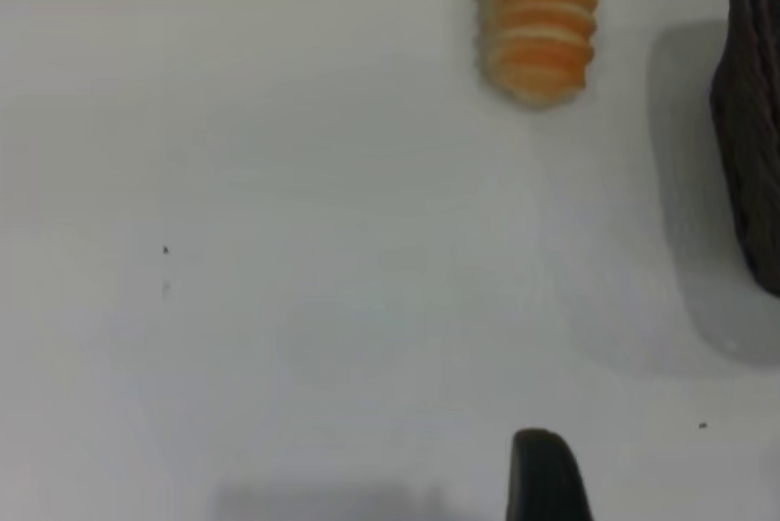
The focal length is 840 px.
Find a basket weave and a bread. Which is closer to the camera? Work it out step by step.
Basket weave: at (768, 79), depth ~ 39.3 cm
Bread: at (538, 3), depth ~ 45.6 cm
Compare the depths: 39.3 < 45.6
Answer: basket weave
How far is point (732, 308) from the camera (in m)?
0.462
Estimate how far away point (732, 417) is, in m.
0.449
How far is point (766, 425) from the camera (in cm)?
44.8
